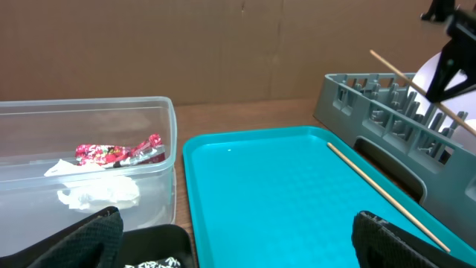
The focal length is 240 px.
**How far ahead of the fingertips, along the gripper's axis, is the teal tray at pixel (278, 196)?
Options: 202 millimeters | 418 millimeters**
202 millimeters

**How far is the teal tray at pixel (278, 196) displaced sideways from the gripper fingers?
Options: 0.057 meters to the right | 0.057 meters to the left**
0.057 meters to the right

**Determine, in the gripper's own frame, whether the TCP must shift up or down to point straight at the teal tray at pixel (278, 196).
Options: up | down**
down

